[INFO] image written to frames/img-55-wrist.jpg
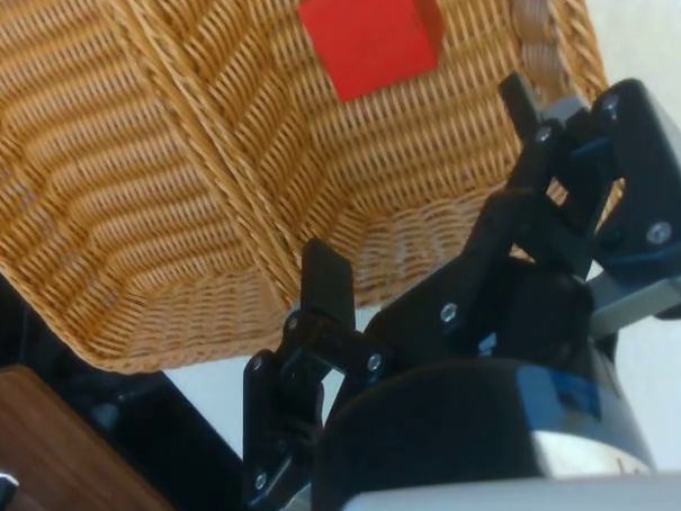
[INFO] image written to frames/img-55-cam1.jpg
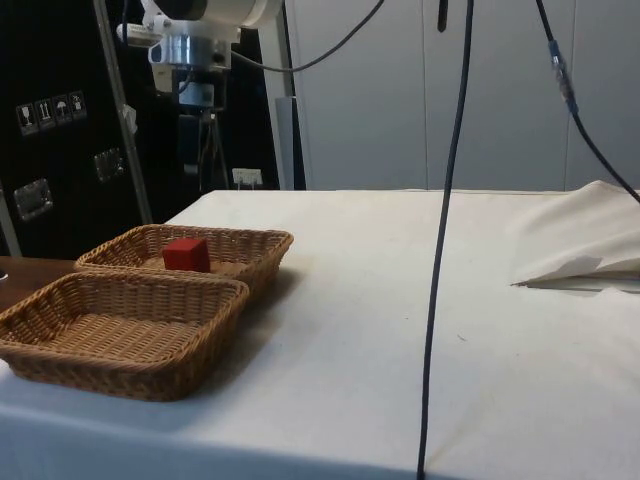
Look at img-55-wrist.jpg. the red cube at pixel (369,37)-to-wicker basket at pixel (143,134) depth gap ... 0.129 m
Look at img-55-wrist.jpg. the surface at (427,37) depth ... 0.311 m
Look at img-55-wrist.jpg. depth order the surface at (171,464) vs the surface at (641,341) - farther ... the surface at (171,464)
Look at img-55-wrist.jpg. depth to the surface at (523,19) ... 0.334 m
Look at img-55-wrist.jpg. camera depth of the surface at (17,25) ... 0.412 m
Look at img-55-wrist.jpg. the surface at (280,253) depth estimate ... 0.406 m
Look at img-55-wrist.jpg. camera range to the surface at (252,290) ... 0.489 m
